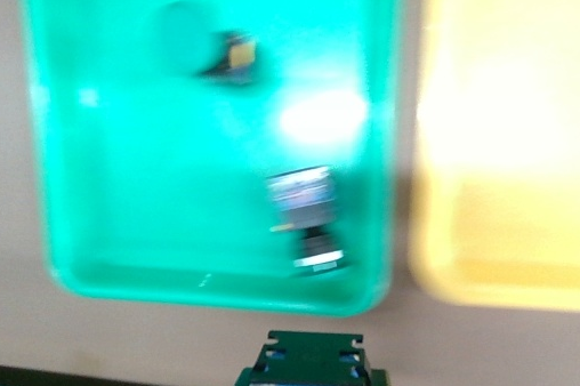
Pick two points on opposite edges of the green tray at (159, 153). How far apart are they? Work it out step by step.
Real size ≈ 25.2 cm
Opposite edges: (37, 137), (392, 137)
Size in pixels = 392 - 37 = 355 px
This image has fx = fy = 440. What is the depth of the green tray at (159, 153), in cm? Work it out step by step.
Depth = focal length × real size / size in pixels = 440 × 25.2 / 355 = 31.2 cm
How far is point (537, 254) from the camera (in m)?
0.32
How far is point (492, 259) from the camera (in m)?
0.32
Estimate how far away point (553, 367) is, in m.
0.33
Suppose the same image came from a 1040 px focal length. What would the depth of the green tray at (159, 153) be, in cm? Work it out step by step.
Depth = focal length × real size / size in pixels = 1040 × 25.2 / 355 = 73.8 cm
